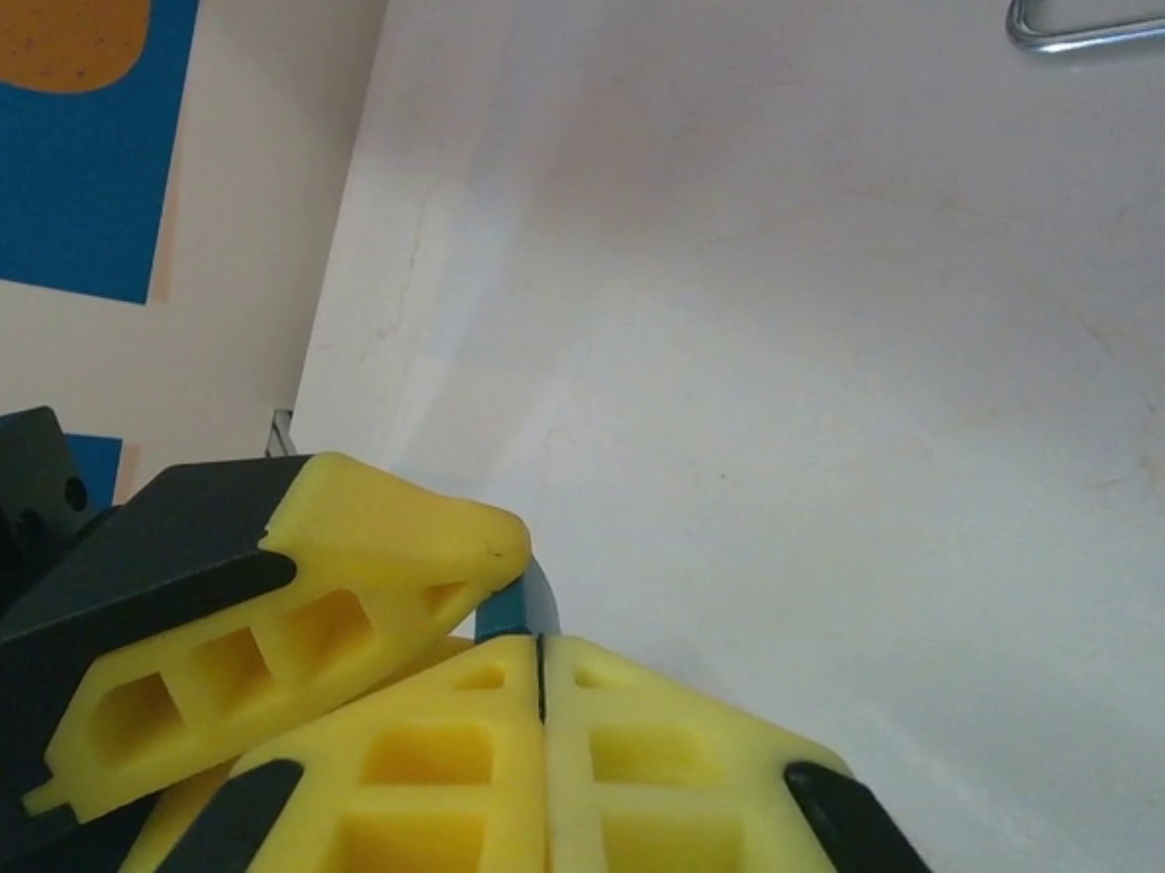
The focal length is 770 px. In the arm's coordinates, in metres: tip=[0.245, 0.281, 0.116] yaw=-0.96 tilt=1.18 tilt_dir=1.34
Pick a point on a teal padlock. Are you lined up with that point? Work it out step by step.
Teal padlock: pixel (512, 609)
Where the gripper would land, going straight down: (1009, 662)
Offset right in the image ≈ -0.009 m
Offset up in the image ≈ 0.008 m
Image right, in the arm's axes = (cos(yaw), sin(yaw)) = (cos(-0.96), sin(-0.96)) = (0.574, -0.819)
Image up, in the arm's axes = (-sin(yaw), cos(yaw)) = (0.819, 0.574)
Move = offset right × image right + offset up × image up = -0.009 × (0.574, -0.819) + 0.008 × (0.819, 0.574) = (0.001, 0.012) m
Goal = tip + move = (0.245, 0.281) + (0.001, 0.012) = (0.246, 0.293) m
Length of the move = √(0.001² + 0.012²) = 0.012 m
Lined up (within 0.02 m)? 0.012 < 0.02, so yes
